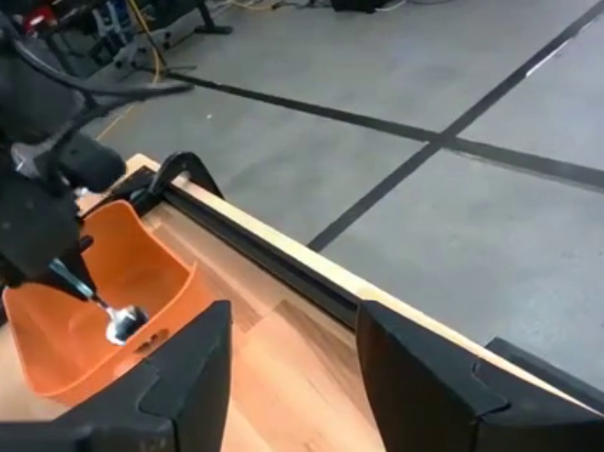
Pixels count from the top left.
With respect to the fingers, the orange tray at (151, 279) is located on the left.
The fingertips would draw even with the orange tray at (151, 279) after a forward move of thirty-four centimetres.
